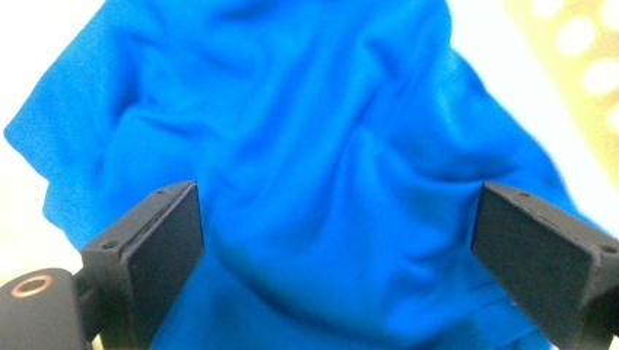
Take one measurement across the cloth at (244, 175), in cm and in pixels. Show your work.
Actual span ≈ 15.9 cm
Endpoints: (43, 175), (558, 175)
Span in pixels = 558 - 43 = 515 px
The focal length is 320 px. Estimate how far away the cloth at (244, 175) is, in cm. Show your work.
Distance from the camera = focal length · actual span / span in pixels = 320 · 15.9 / 515 = 9.9 cm
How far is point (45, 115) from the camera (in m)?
0.101
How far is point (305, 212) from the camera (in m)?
0.095
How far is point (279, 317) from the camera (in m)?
0.098
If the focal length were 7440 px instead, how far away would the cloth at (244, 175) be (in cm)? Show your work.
Distance from the camera = focal length · actual span / span in pixels = 7440 · 15.9 / 515 = 229.7 cm
